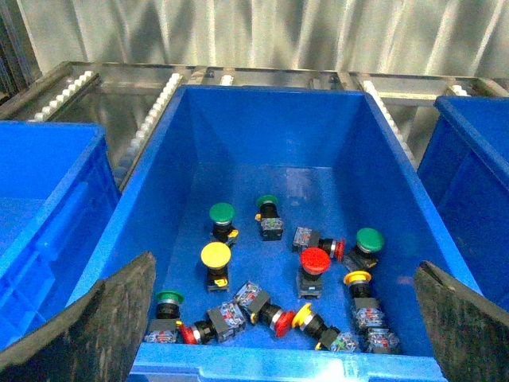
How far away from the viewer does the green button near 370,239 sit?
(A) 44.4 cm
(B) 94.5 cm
A
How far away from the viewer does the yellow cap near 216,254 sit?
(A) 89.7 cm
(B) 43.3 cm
B
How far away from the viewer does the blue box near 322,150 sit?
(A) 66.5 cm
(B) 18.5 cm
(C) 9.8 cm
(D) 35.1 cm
A
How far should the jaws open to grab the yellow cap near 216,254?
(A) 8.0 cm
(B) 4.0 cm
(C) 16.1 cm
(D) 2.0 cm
B
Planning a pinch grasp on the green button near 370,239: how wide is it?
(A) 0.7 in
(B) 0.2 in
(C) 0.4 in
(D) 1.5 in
D
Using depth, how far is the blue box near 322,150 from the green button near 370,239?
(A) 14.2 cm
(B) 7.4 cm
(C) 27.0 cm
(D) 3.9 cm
C
